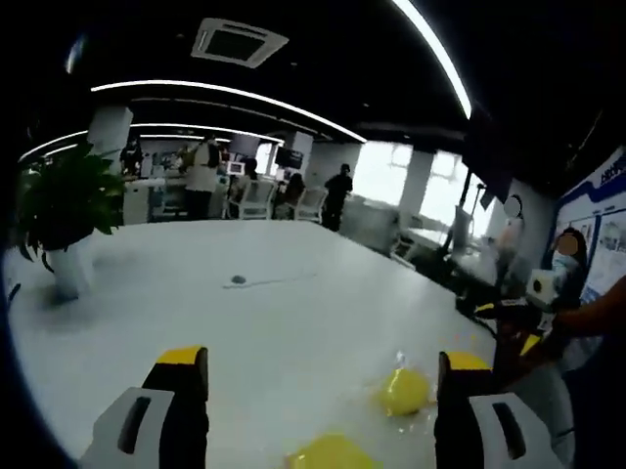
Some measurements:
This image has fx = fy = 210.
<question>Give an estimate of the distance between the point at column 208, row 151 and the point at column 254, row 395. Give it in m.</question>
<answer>2.59 m.</answer>
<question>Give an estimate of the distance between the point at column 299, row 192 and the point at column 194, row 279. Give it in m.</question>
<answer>2.74 m.</answer>
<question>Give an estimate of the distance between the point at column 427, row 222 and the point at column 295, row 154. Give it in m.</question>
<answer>3.04 m.</answer>
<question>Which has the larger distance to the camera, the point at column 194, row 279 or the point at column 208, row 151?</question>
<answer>The point at column 208, row 151.</answer>
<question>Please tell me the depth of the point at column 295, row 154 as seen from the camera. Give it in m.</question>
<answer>3.35 m.</answer>
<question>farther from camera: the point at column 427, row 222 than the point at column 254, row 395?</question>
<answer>Yes.</answer>
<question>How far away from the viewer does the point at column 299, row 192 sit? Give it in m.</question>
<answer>2.98 m.</answer>
